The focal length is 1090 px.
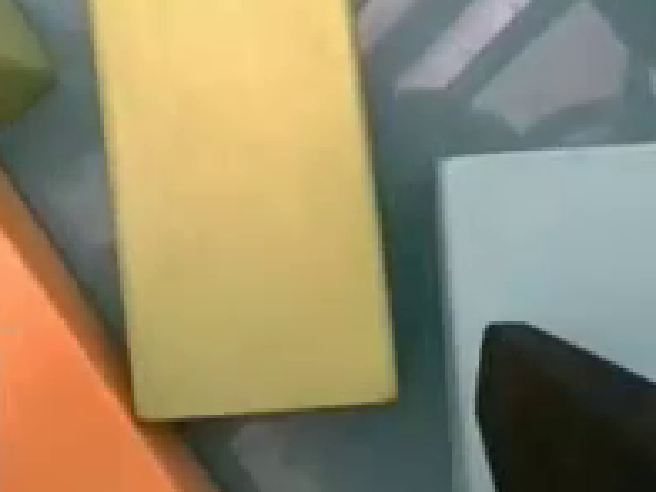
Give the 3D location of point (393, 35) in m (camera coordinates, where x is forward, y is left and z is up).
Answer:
(0.134, -0.007, 0.026)

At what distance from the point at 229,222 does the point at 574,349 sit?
0.041 meters

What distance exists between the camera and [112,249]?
13.6 centimetres

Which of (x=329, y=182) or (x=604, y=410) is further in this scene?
(x=329, y=182)

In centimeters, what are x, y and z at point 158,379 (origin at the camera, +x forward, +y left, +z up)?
(12.4, 2.0, -1.5)

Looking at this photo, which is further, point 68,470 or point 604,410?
point 68,470

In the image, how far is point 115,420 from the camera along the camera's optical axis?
12.4 centimetres

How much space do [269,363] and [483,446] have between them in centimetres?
2.5

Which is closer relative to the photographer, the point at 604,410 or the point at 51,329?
the point at 604,410

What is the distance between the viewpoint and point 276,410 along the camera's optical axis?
0.124 meters

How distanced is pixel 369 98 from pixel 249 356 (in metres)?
0.035

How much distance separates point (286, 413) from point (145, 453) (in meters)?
0.019

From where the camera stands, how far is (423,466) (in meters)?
0.139

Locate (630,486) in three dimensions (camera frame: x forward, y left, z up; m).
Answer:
(0.084, -0.021, -0.017)

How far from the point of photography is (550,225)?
121mm

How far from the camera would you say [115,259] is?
13.6cm

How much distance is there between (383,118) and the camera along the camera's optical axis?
0.135 meters

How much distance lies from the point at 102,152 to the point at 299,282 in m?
0.032

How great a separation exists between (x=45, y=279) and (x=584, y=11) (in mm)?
71

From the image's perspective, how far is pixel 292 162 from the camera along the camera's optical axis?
0.122m

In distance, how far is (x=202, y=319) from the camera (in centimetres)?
12.3
